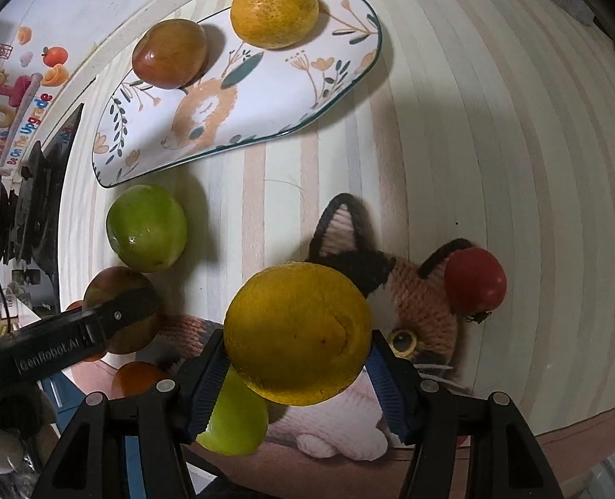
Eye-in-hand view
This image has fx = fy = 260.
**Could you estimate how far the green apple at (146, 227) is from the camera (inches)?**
5.1 inches

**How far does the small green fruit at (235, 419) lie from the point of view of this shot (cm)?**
11.1 centimeters

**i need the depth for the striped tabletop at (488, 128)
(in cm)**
11.5 centimeters

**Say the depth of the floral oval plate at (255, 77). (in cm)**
15.4 centimeters

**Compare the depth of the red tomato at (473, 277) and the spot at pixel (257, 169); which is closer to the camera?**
The red tomato at (473, 277)

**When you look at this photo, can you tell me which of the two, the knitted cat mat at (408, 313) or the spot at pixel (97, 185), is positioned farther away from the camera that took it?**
The spot at pixel (97, 185)

